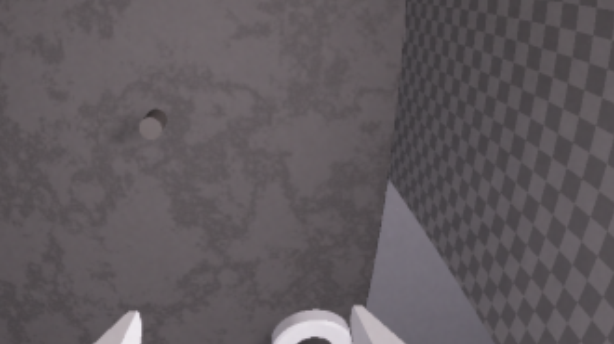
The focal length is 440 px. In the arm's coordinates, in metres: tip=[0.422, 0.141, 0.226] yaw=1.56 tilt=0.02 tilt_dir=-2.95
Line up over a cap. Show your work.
Cap: at (153, 123)
Going straight down, the gripper lands at: (245, 93)
Offset right in the picture ≈ -0.074 m
Offset up in the picture ≈ -0.016 m
Picture right, in the arm's axes = (cos(yaw), sin(yaw)) = (cos(1.56), sin(1.56)) = (0.011, 1.000)
Picture up, in the arm's axes = (-sin(yaw), cos(yaw)) = (-1.000, 0.011)
Move = offset right * picture right + offset up * picture up = -0.074 * (0.011, 1.000) + (-0.016) * (-1.000, 0.011) = (0.015, -0.074) m
Target = tip + move = (0.422, 0.141) + (0.015, -0.074) = (0.437, 0.067) m
Length of the move = sqrt(0.015^2 + (-0.074)^2) = 0.076 m
Lined up already (within 0.02 m)? 0.076 >= 0.02, so no
